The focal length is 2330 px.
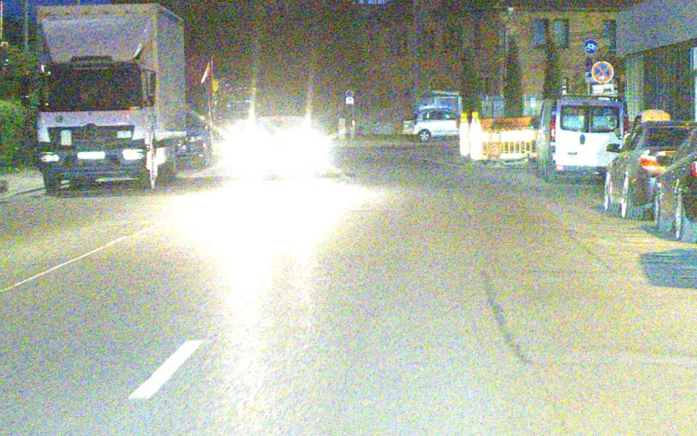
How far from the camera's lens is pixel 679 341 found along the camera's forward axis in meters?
15.5

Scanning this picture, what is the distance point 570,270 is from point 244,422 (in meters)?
11.4

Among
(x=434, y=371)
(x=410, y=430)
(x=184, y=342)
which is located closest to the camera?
(x=410, y=430)

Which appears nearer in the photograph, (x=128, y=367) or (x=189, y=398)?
(x=189, y=398)

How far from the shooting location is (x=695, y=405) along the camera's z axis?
12.2 meters

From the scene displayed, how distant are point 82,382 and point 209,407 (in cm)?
144

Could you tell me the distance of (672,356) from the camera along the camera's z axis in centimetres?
1459

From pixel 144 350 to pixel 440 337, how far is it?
2.11 meters

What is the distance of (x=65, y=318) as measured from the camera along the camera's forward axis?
1716cm

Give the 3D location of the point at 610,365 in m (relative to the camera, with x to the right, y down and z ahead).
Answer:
(1.59, 0.89, 14.13)

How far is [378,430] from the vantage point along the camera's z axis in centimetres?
1106

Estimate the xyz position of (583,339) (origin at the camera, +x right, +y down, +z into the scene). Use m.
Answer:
(1.58, 0.81, 15.65)

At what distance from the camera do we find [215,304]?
18167mm

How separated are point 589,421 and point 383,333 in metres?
4.57

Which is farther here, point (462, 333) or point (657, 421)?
point (462, 333)

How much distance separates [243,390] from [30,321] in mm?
4623

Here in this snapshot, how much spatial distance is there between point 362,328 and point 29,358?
2.73 m

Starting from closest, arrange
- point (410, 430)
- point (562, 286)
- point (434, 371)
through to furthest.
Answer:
1. point (410, 430)
2. point (434, 371)
3. point (562, 286)

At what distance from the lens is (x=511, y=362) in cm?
1431

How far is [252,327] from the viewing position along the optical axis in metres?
16.2

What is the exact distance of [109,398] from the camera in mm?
12455

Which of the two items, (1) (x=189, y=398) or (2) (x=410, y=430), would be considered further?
(1) (x=189, y=398)

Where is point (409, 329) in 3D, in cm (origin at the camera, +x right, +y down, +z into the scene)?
(42, 76, 1610)
